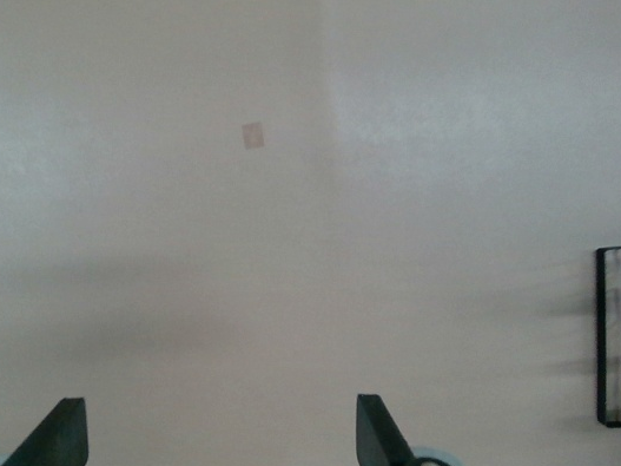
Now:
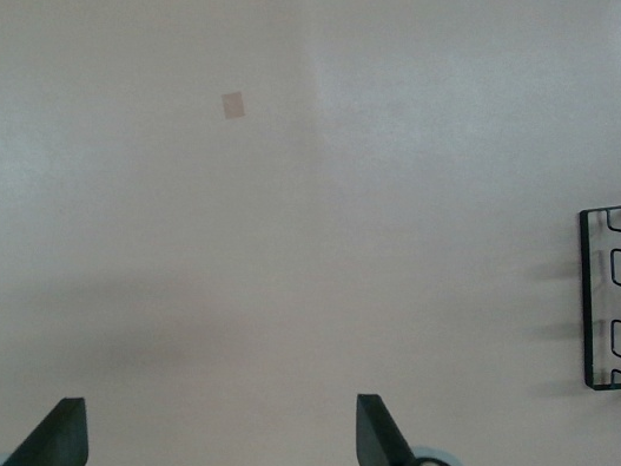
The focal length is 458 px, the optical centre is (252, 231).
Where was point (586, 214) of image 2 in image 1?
[603, 251]
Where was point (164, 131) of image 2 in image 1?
[183, 159]
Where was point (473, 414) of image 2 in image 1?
[483, 446]
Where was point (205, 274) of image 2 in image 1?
[221, 301]
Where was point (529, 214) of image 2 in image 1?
[546, 250]
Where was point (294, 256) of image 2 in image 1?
[309, 286]
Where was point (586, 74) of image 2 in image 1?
[607, 113]
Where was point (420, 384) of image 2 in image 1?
[431, 415]
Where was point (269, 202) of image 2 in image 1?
[286, 232]
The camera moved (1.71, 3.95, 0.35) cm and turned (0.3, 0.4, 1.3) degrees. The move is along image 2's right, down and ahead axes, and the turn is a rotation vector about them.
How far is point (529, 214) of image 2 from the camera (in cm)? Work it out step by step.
In image 1: (546, 250)
Lens distortion: small
Without the rotation = (546, 250) rotated by (-0.3, -0.4, -1.3) degrees = (542, 246)
Shift in y = 246 - 214 = 32 px
Pixels from centre = 246 - 231 = 15 px
Depth = (focal length · move down - pixels from centre · move ahead) / shift = (458 · 3.95 - 15 · 0.35) / 32 = (1809.1 - 5.25) / 32 = 1803.85 / 32 = 56.4 cm
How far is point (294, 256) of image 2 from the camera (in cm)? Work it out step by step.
In image 1: (309, 286)
Lens distortion: small
Without the rotation = (309, 286) rotated by (-0.3, -0.4, -1.3) degrees = (307, 287)
Shift in y = 287 - 256 = 31 px
Pixels from centre = 287 - 231 = 56 px
Depth = (focal length · move down - pixels from centre · move ahead) / shift = (458 · 3.95 - 56 · 0.35) / 31 = (1809.1 - 19.6) / 31 = 1789.5 / 31 = 57.7 cm
